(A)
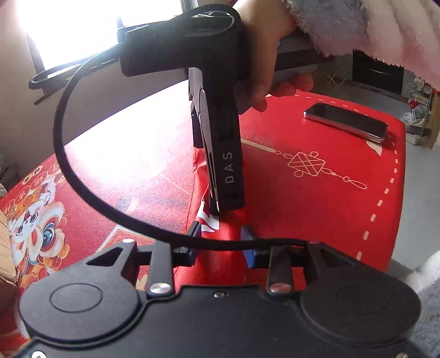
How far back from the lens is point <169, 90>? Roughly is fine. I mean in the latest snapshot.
66 cm.
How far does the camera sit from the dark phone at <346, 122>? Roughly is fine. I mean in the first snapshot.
29 cm.
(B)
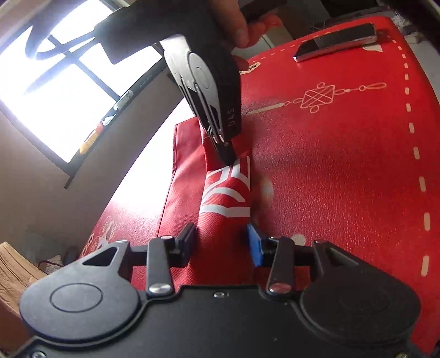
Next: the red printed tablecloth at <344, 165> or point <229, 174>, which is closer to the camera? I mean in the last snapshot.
The red printed tablecloth at <344, 165>.
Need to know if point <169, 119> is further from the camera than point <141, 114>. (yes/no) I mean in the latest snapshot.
No.
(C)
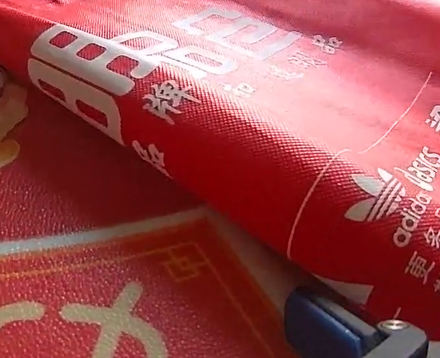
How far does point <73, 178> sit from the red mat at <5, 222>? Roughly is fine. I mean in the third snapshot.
4 cm.
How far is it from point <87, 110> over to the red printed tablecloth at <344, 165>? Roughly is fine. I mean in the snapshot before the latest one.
163 cm.
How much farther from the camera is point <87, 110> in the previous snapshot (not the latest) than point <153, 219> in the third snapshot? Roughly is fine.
106 cm.
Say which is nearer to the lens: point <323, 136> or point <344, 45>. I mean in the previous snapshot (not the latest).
Point <323, 136>.
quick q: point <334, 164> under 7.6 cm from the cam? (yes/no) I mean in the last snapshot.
No.
